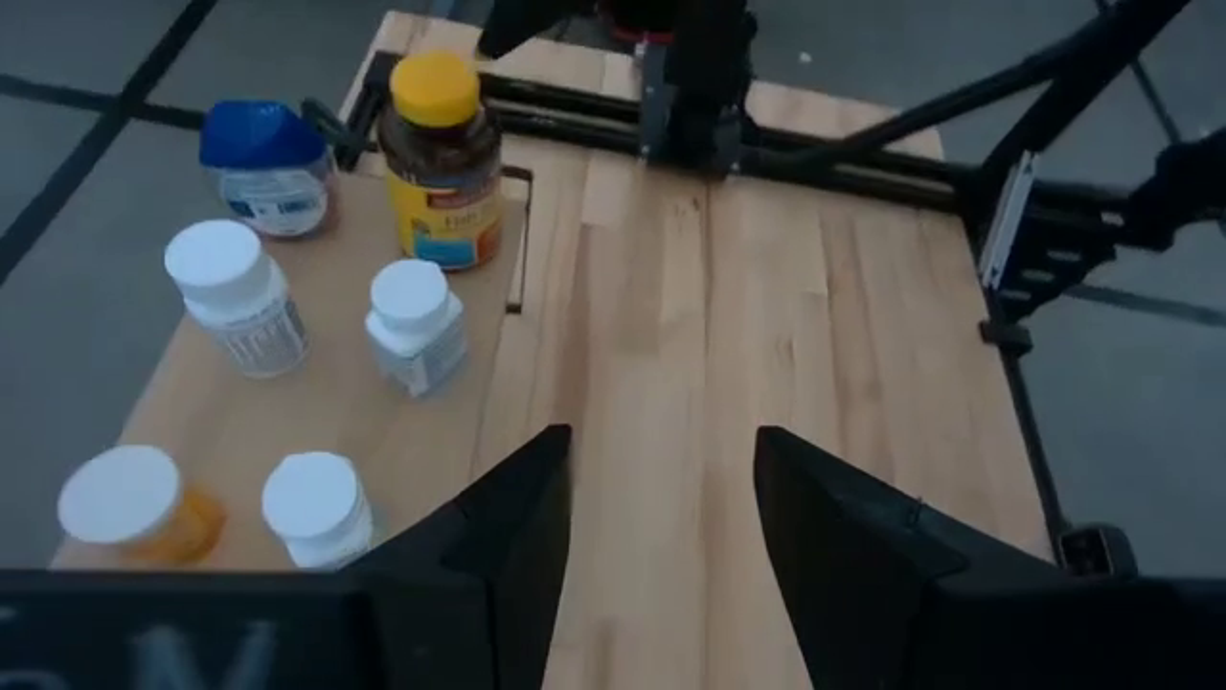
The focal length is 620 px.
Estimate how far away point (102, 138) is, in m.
1.654
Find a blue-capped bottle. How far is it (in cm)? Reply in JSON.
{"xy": [265, 160], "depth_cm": 36.7}
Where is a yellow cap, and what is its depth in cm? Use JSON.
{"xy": [435, 87], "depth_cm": 33.6}
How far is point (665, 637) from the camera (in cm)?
47.8
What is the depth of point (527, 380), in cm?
56.8
